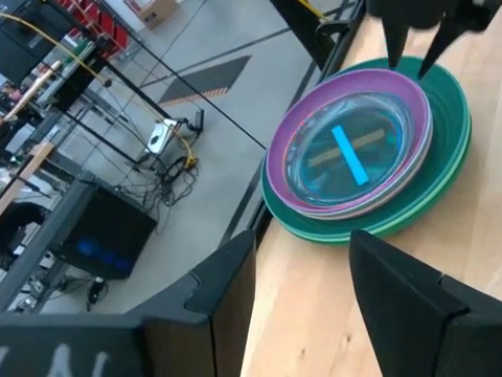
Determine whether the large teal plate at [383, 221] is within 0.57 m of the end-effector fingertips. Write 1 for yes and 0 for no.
1
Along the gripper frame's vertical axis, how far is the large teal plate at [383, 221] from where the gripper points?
down: 0.082 m
